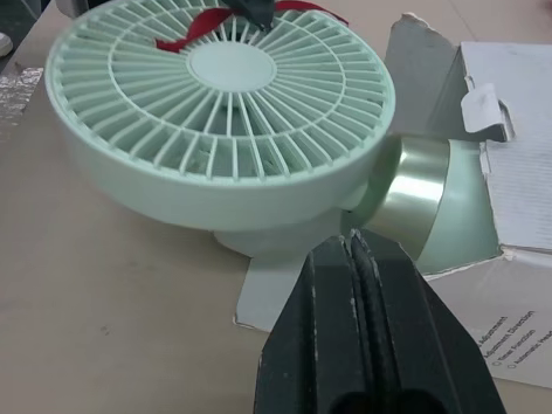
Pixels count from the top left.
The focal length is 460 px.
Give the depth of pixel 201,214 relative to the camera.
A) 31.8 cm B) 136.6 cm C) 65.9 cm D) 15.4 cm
D
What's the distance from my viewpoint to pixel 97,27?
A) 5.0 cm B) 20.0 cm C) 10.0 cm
B
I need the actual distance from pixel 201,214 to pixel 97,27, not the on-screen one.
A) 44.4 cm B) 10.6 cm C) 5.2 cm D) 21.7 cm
B
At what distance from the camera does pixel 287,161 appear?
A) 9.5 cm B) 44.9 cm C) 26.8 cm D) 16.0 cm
D
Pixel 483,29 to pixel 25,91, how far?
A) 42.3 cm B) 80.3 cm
A
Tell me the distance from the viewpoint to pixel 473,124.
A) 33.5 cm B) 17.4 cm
B
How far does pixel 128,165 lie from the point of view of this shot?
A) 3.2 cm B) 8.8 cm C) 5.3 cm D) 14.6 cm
D
